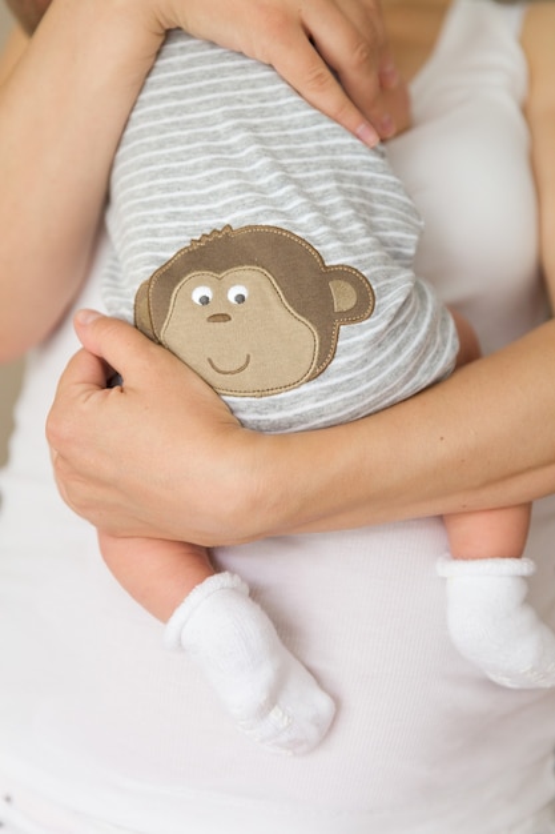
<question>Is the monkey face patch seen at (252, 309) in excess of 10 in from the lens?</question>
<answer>Yes.</answer>
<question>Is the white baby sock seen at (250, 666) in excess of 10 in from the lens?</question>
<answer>Yes.</answer>
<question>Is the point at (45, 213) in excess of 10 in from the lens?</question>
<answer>Yes.</answer>
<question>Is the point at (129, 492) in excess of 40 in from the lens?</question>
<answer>No.</answer>
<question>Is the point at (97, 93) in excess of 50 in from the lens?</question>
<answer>No.</answer>
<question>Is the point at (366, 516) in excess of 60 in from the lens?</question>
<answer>No.</answer>
